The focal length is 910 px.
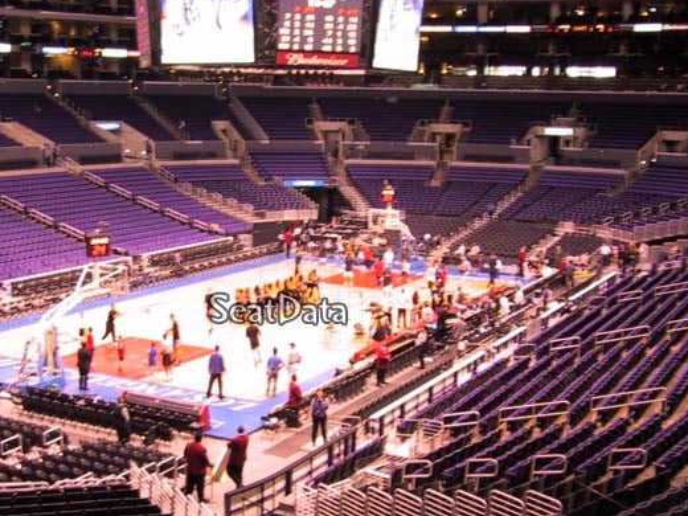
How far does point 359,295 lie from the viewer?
114ft

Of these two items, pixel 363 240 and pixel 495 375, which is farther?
pixel 363 240

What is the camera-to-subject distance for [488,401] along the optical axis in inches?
677

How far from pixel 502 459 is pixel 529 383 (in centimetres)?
513

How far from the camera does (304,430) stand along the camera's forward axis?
778 inches

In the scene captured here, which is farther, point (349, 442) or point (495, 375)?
point (495, 375)

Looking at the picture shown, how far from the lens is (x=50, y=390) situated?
20.3 m

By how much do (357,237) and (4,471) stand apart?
97.5ft

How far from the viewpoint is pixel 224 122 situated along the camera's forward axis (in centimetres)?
5640

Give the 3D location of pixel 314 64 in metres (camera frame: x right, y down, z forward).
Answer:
(-1.09, -6.95, 33.12)

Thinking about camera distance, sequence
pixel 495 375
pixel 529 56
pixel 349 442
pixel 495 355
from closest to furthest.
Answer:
pixel 349 442 < pixel 495 375 < pixel 495 355 < pixel 529 56

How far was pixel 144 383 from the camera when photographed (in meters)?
23.3

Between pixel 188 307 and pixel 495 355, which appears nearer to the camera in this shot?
pixel 495 355

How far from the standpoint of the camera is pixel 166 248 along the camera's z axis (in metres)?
40.2

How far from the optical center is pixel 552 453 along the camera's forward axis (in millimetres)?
13346

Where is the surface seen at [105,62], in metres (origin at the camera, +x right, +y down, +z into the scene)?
(-15.46, -12.63, 58.60)

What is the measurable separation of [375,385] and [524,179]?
3138 cm

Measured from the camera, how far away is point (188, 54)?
106ft

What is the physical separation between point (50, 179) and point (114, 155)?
6332mm

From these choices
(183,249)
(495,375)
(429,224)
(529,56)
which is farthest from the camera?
(529,56)

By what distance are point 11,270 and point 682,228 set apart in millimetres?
28416

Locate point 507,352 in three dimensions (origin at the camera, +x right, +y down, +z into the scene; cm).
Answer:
(438, 255, 2477)

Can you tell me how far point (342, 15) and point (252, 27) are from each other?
10.7ft
